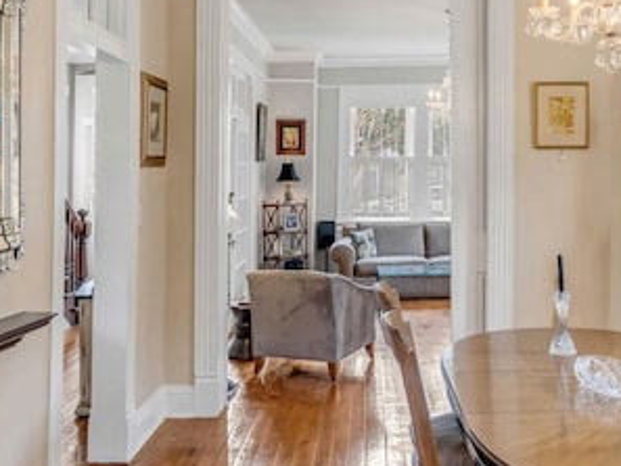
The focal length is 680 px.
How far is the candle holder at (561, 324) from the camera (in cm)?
247.1
